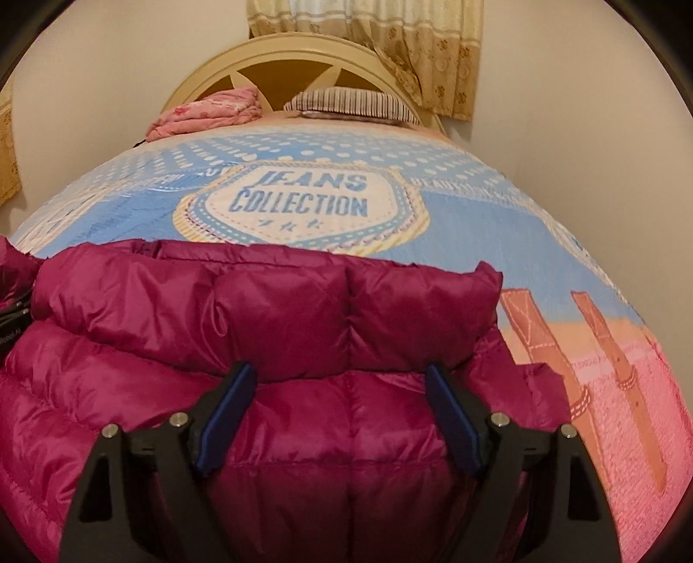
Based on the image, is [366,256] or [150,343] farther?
[366,256]

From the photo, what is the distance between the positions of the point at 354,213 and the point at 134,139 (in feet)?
6.931

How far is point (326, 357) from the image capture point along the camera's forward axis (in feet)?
0.368

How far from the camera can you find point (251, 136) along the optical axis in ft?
2.230

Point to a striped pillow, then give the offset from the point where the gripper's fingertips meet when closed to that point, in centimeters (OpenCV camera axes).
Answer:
(346,101), offset (3.9, -94.4, 87.2)

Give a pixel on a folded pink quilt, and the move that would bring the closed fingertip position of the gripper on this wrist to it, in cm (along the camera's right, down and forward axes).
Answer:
[208, 113], offset (-59.7, -87.2, 76.7)

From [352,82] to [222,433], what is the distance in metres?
1.643

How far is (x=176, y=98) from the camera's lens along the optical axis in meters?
1.112

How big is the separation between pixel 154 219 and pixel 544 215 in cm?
72.2

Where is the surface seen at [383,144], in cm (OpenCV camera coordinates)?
(12.3, -40.9, 63.1)

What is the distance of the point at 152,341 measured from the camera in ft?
0.325

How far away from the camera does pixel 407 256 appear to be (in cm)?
24.3

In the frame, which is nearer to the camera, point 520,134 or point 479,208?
point 479,208

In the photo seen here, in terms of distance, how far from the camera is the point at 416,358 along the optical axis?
0.112 m

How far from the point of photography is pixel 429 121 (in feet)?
4.130

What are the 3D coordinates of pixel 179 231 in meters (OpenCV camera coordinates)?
(-0.177, -0.071, 0.254)

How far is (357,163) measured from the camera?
46.4cm

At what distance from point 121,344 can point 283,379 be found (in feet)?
0.282

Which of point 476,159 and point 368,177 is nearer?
point 368,177

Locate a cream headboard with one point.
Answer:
(277, 56)
